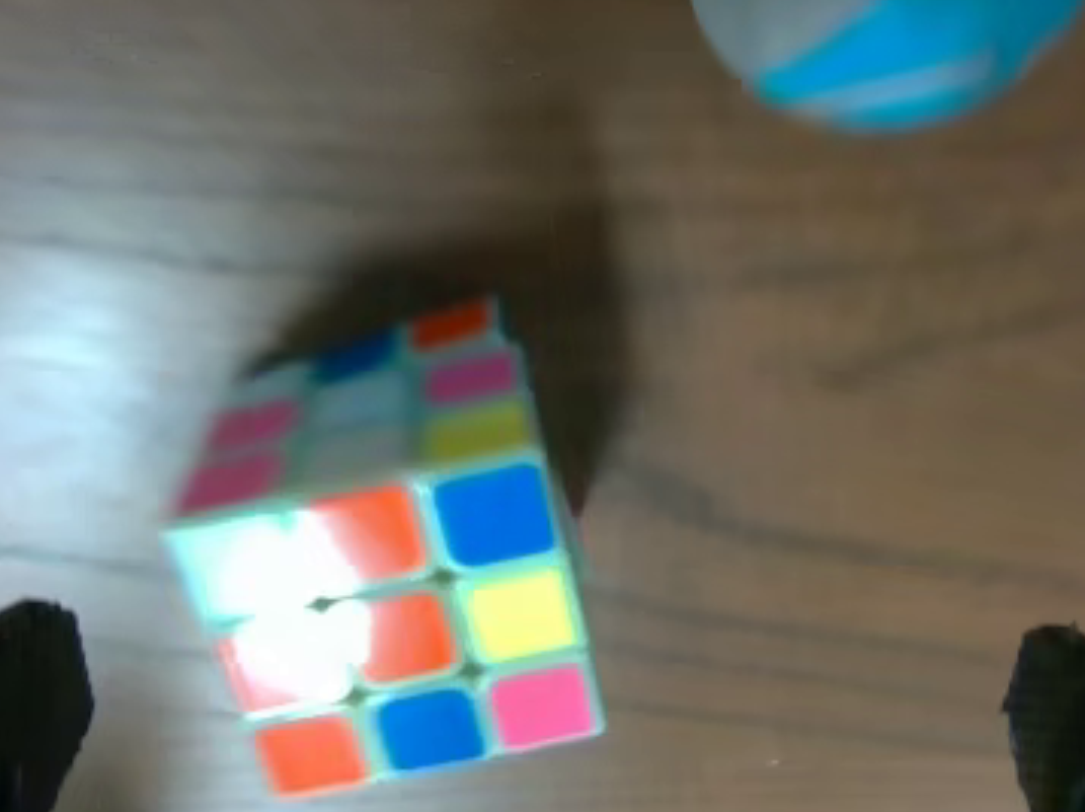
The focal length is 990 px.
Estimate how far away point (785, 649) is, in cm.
22.7
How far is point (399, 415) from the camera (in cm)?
15.6
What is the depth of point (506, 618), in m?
0.149
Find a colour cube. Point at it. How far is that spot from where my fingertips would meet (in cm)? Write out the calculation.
Where the fingertips would meet: at (536, 692), depth ≈ 9.5 cm
Colour cube: at (369, 536), depth ≈ 14.2 cm
Ahead = object depth − fingertip depth = 14.2 − 9.5 = 4.7 cm
Right of the fingertips ≈ -2.4 cm
Down from the fingertips ≈ -0.5 cm
Total distance = √(ahead² + right² + down²) = √(4.7² + (-2.4)² + (-0.5)²) = 5.3 cm
